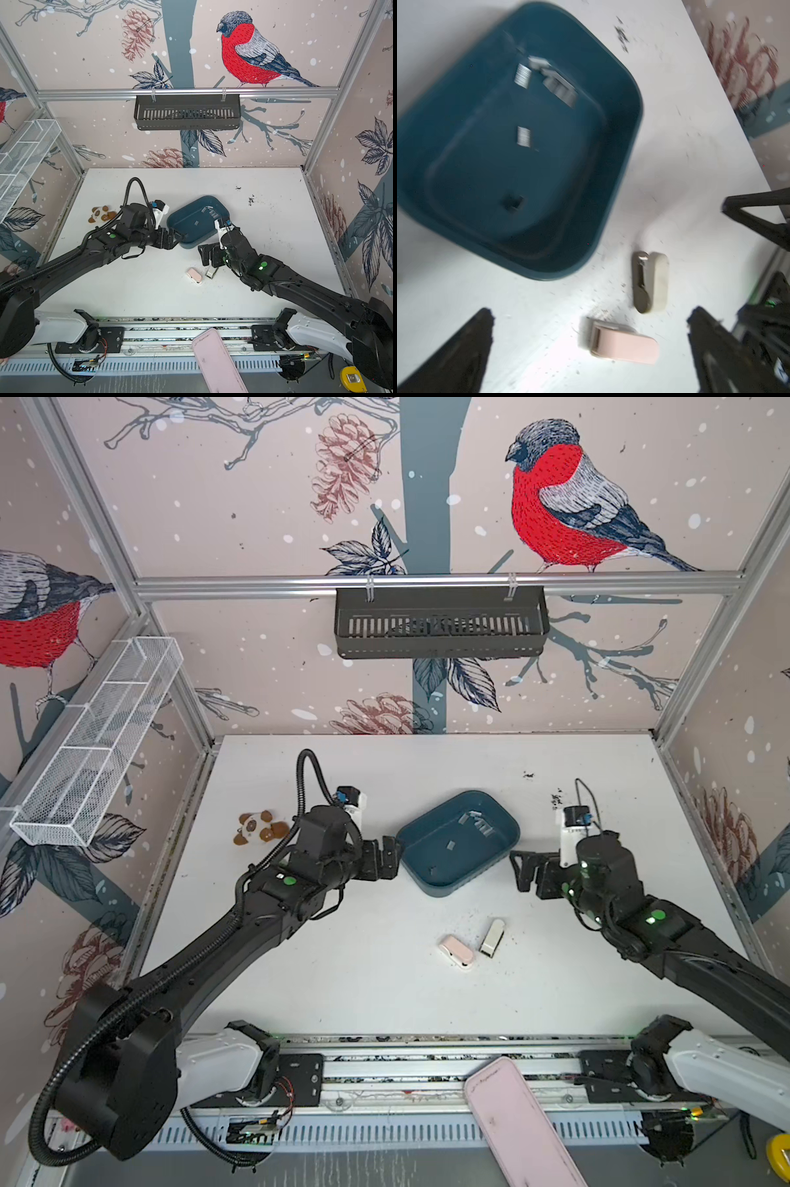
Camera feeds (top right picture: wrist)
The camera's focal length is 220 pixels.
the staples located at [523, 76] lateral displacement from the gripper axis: left: 7.5 centimetres
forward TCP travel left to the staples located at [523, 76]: 23.1 centimetres
